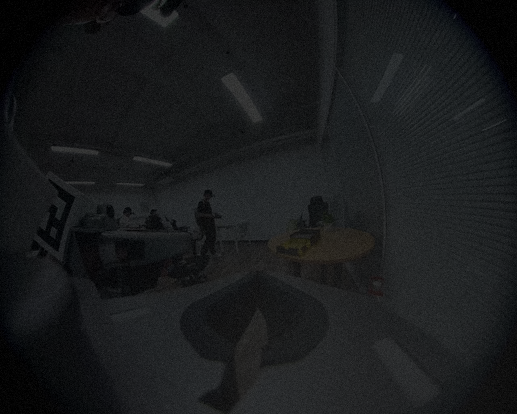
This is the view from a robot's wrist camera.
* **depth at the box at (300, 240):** 3.3 feet
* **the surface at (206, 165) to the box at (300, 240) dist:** 12.5 feet
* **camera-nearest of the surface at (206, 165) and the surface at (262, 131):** The surface at (262, 131)
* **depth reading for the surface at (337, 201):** 6.5 feet
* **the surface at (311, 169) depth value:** 9.9 feet
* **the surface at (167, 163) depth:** 10.8 feet
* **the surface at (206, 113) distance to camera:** 8.1 feet
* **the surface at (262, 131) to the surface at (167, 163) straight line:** 10.4 feet
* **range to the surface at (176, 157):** 13.7 feet
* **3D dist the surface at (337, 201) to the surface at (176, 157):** 18.3 feet
